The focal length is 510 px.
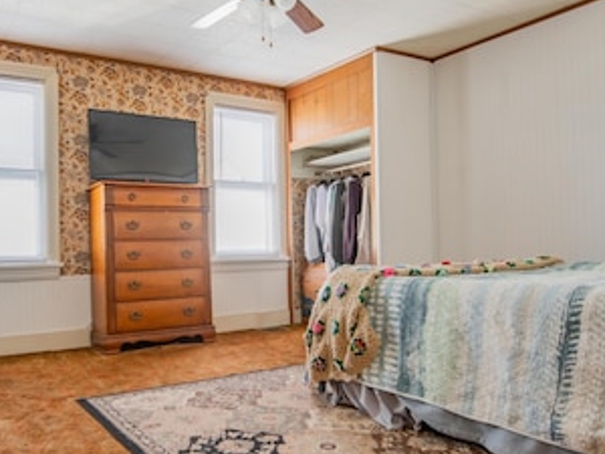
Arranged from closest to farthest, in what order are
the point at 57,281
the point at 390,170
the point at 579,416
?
the point at 579,416 → the point at 57,281 → the point at 390,170

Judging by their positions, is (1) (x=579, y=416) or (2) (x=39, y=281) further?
(2) (x=39, y=281)

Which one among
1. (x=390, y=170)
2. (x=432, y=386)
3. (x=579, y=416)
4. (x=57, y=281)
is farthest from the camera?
(x=390, y=170)

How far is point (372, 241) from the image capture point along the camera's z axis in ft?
14.9

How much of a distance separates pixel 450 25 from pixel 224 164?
218cm

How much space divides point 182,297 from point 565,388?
2.90m

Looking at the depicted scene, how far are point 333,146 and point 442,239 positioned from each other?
146cm

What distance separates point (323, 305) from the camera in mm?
2638

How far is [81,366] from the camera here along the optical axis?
128 inches

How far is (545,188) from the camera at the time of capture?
165 inches

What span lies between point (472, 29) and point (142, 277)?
3.20 m

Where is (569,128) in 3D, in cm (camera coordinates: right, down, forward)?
(183, -68, 408)

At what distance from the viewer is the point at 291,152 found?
5.32m

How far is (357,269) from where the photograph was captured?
273cm

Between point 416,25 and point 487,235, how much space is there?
176cm

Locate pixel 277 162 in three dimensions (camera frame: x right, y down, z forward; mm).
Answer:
(-303, -639, 5273)

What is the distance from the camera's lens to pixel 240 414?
234 centimetres

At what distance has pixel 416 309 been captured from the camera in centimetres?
231

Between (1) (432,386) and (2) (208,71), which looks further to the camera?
(2) (208,71)

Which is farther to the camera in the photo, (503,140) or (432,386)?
(503,140)

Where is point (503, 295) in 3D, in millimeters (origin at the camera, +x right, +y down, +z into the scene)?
(720, 264, 2070)

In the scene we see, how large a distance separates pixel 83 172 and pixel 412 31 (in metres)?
2.82

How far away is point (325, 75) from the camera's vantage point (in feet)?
16.4
